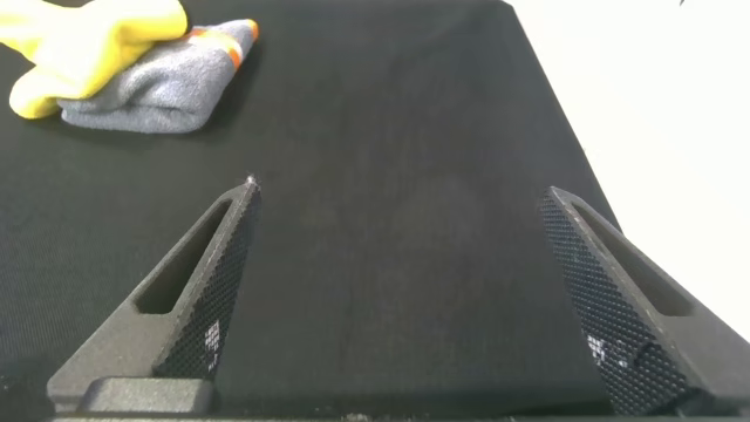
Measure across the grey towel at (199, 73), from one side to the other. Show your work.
Physical size ≈ 20.3 cm
Edges: (103, 128), (252, 44)
Size in the image = √((252 - 103)² + (128 - 44)²) = 171 px
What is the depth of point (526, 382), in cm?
26.7
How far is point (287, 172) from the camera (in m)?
0.380
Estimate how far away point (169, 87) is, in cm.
38.2
